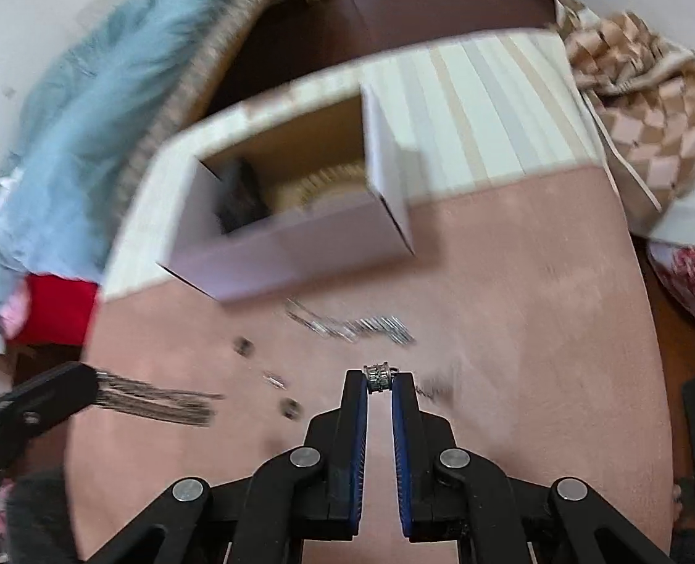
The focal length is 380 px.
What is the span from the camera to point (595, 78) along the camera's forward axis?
1.739 feet

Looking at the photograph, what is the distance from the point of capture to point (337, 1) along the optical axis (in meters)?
1.702

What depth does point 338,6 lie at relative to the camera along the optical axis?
5.418ft

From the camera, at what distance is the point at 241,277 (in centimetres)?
28.9

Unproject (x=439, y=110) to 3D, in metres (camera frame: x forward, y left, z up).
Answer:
(0.324, -0.083, 0.162)

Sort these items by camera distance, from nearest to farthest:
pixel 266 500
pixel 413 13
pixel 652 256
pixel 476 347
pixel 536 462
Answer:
pixel 266 500
pixel 536 462
pixel 476 347
pixel 652 256
pixel 413 13

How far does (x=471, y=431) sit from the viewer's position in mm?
197

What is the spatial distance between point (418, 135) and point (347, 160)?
0.068 metres

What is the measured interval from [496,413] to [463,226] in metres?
0.131

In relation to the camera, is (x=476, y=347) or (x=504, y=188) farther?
(x=504, y=188)

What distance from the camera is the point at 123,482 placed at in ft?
0.933

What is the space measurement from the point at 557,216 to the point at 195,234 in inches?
11.28

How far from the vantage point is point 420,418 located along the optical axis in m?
0.094

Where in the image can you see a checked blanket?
(647, 95)

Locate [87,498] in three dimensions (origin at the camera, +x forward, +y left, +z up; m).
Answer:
(0.295, 0.293, -0.234)

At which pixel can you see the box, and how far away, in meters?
(288,248), 0.256 meters

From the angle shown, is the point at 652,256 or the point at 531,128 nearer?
the point at 531,128

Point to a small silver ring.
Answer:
(379, 375)

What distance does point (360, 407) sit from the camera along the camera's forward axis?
99 millimetres

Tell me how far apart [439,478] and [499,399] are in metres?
0.144
